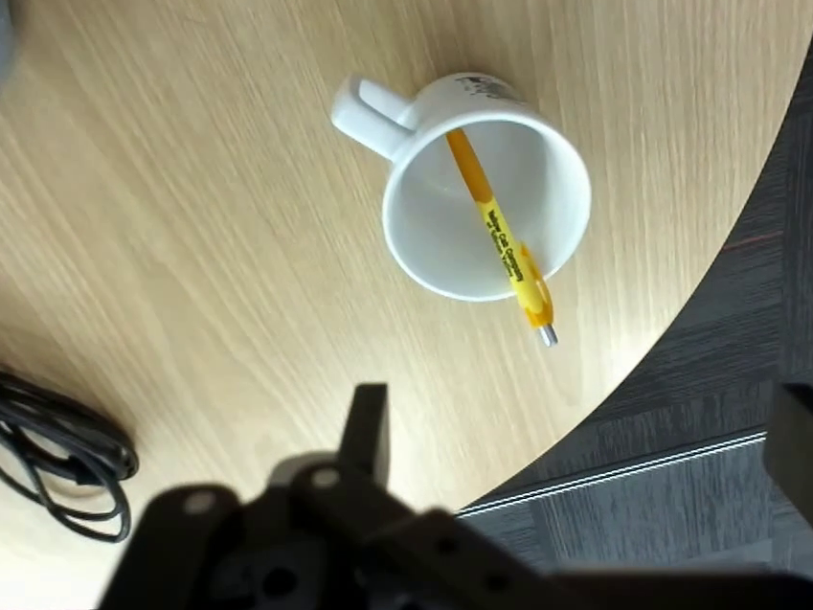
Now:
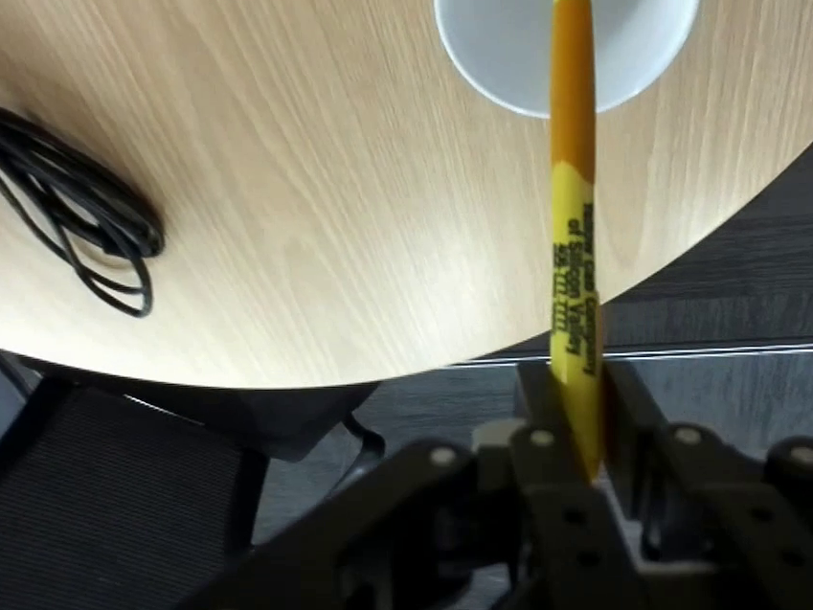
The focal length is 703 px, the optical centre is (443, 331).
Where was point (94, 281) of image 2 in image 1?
[66, 515]
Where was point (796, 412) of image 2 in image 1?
[737, 507]
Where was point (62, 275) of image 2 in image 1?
[28, 516]
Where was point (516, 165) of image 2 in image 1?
[465, 334]
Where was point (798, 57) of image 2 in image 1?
[678, 214]
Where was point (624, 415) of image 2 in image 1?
on the gripper
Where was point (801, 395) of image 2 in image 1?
[739, 490]
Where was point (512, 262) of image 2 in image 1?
[473, 419]
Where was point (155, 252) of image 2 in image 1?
[130, 473]
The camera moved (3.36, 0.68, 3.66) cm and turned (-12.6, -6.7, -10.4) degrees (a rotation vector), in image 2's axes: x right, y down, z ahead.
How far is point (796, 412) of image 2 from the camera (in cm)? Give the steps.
Match in image 1: (737, 507)
Lens distortion: small
Corrected for the turn = (737, 507) rotated by (12.6, 6.7, 10.4) degrees = (801, 413)
Shift in x = 801 − 796 = 5 px, too small to triangulate
Estimated depth ≈ 183.3 cm
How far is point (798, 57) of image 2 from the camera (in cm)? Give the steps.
Match in image 1: (678, 214)
Lens distortion: small
Corrected for the turn = (678, 214) rotated by (12.6, 6.7, 10.4) degrees = (825, 95)
Shift in y = 95 − 57 = 38 px
Pixels from centre = 95 − 331 = -236 px
Depth = (focal length × move down − pixels from centre × move ahead) / shift = (703 × 0.68 − (-236) × 3.66) / 38 = (478.04 − (-863.76)) / 38 = 1341.8 / 38 = 35.3 cm
